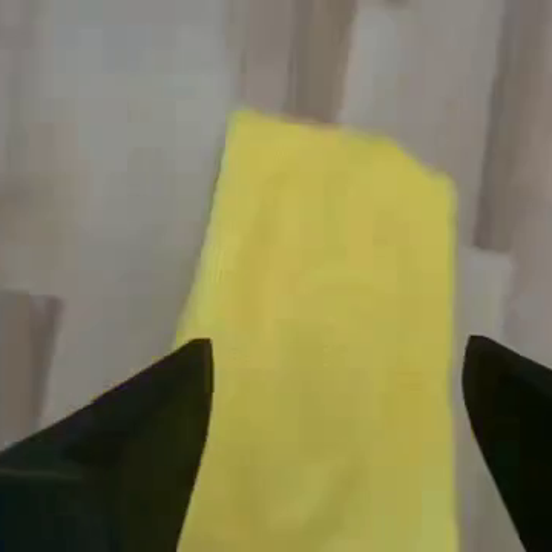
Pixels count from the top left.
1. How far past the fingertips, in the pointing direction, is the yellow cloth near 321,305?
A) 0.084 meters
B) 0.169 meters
A
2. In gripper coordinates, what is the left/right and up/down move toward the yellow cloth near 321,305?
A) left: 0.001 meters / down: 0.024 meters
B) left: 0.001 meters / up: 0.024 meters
A
